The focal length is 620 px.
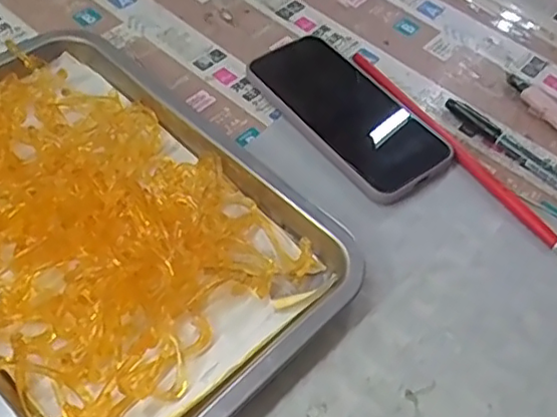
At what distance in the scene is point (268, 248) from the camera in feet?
1.301

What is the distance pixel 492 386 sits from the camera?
13.75 inches

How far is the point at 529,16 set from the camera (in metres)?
0.569

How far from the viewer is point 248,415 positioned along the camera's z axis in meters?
0.329

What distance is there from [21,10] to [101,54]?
0.366 ft

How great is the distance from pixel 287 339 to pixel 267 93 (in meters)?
0.213

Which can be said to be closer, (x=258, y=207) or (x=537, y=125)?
(x=258, y=207)

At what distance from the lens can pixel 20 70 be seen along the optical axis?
46.5 cm

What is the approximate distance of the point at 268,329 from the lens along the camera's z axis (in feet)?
1.181

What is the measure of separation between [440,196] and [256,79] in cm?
16.7

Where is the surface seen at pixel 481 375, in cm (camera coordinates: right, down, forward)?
(11.5, 9.5, 35.2)

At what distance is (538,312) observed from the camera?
38.1 centimetres

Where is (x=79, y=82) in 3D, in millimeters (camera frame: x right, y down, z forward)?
(-153, -97, 487)

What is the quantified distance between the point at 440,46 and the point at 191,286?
1.039ft

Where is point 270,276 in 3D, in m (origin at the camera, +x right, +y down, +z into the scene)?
(-0.005, 0.040, 0.374)

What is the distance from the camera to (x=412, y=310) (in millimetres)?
374

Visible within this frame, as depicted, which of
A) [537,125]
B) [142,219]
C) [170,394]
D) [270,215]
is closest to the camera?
[170,394]

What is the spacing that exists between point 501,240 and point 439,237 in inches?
1.65

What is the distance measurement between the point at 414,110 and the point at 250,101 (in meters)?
0.126

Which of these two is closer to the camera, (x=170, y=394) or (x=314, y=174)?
(x=170, y=394)

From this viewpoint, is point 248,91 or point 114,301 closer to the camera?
point 114,301

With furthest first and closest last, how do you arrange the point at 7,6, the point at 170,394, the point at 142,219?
the point at 7,6 > the point at 142,219 > the point at 170,394

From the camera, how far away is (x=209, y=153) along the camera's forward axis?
429 millimetres
